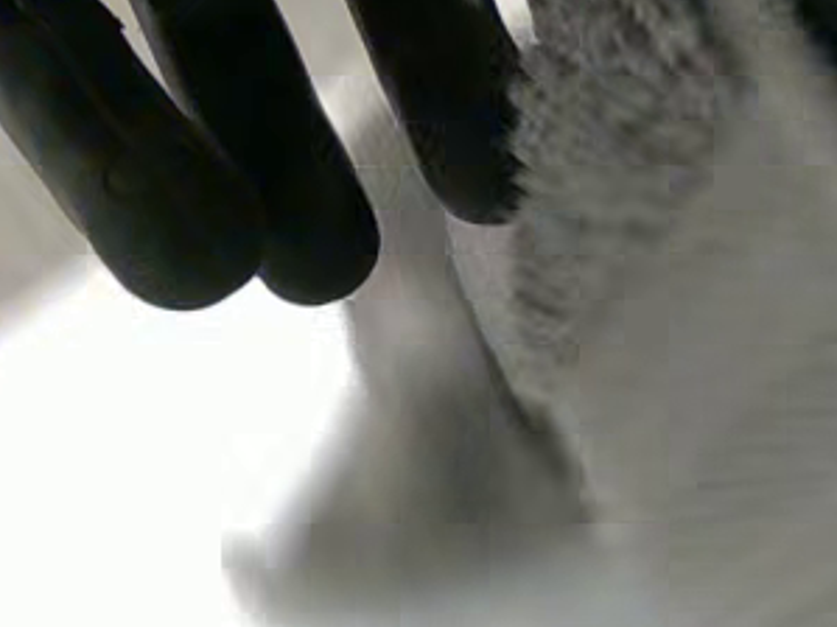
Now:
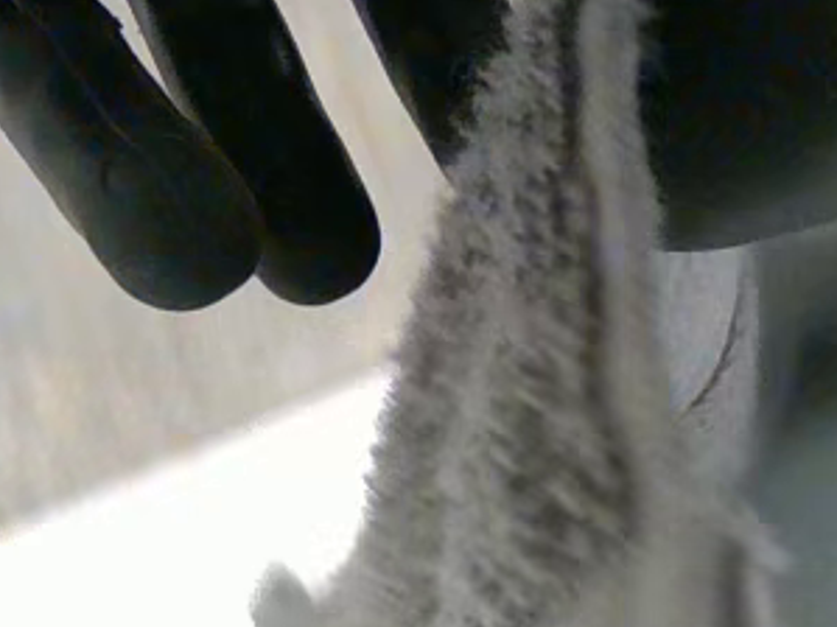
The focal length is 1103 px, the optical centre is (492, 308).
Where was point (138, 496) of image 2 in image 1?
[31, 323]
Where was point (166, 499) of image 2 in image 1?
[54, 318]
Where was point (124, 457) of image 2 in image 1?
[13, 293]
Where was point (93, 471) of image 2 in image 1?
out of view
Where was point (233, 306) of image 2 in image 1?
hidden
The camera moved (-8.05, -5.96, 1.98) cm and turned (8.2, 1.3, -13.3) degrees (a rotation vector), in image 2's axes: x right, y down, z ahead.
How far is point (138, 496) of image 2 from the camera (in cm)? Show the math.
In image 1: (31, 323)
Lens distortion: small
Without the rotation = (31, 323) rotated by (-8.2, -1.3, 13.3) degrees = (-10, 370)
Parallax in x = -10 − 138 = -148 px
Pixels from centre = -10 − 492 = -502 px
Depth = (focal length × move right − pixels from centre × move ahead) / parallax = (1103 × (-8.05) − (-502) × 1.98) / (-148) = (-8879.15 − (-993.96)) / (-148) = -7885.19 / (-148) = 53.3 cm
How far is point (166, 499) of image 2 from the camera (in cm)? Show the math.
In image 1: (54, 318)
Lens distortion: small
Without the rotation = (54, 318) rotated by (-8.2, -1.3, 13.3) degrees = (14, 370)
Parallax in x = 14 − 166 = -152 px
Pixels from centre = 14 − 492 = -478 px
Depth = (focal length × move right − pixels from centre × move ahead) / parallax = (1103 × (-8.05) − (-478) × 1.98) / (-152) = (-8879.15 − (-946.44)) / (-152) = -7932.71 / (-152) = 52.2 cm
